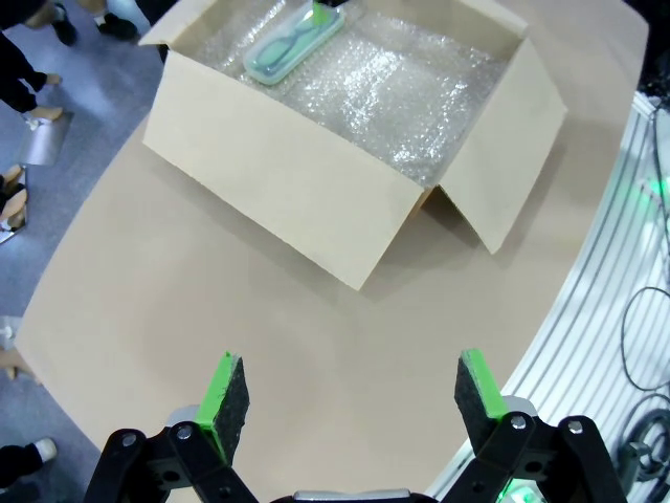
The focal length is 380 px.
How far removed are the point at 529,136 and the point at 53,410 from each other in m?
1.93

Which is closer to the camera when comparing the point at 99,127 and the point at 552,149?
the point at 552,149

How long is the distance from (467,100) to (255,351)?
409mm

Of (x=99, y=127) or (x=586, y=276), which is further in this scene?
(x=99, y=127)

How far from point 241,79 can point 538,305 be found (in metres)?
0.48

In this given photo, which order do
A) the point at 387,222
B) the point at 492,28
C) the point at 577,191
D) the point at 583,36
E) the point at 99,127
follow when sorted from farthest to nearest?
the point at 99,127, the point at 583,36, the point at 577,191, the point at 492,28, the point at 387,222

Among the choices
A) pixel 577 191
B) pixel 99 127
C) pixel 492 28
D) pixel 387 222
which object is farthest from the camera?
pixel 99 127

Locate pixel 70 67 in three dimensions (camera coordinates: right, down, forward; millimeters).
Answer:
(-1519, -1090, 1604)

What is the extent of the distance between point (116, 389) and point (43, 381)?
0.15m

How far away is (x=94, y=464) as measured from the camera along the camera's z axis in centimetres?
123.8

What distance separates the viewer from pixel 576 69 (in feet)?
1.53

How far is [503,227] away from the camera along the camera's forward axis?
39.1 cm

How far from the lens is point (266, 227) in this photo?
417mm

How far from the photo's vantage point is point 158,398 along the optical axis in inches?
16.52

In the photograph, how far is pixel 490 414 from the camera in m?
0.10

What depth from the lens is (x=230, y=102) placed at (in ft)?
1.24

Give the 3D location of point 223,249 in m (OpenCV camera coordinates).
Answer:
(-0.134, -0.009, 0.444)

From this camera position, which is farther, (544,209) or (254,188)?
(544,209)

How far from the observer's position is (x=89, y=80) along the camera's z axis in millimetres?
1569

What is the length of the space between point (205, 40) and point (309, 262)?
0.32 metres

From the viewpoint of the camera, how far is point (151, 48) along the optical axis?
5.127ft

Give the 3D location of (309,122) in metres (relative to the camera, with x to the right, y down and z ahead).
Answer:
(-0.025, -0.132, 0.354)

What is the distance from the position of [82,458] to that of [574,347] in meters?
1.83
